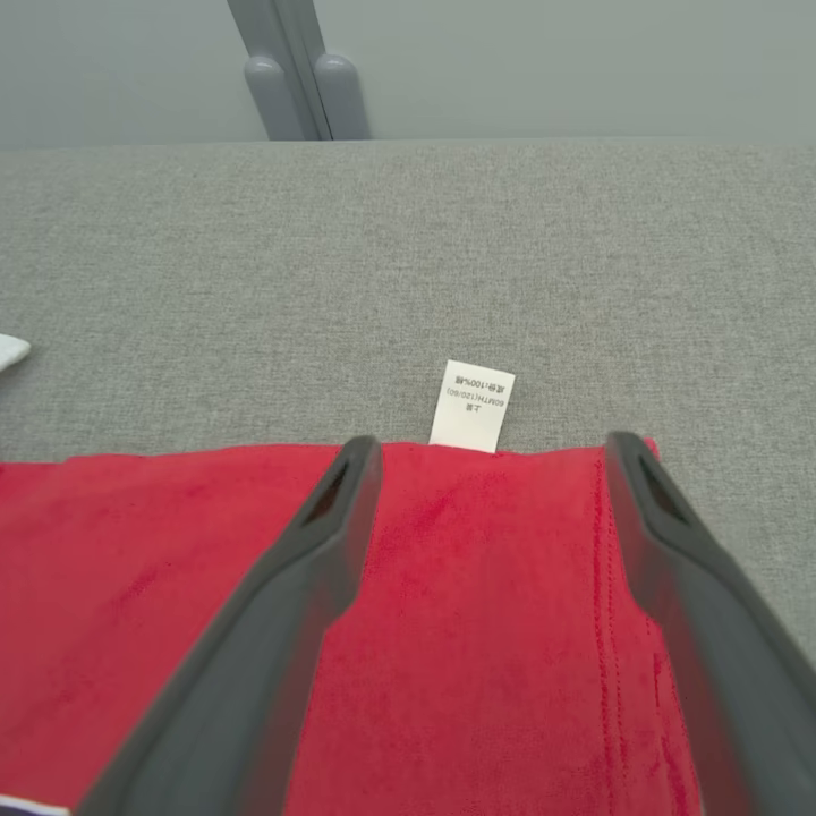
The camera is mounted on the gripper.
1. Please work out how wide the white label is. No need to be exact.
1 in
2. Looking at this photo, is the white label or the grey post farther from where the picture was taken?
the grey post
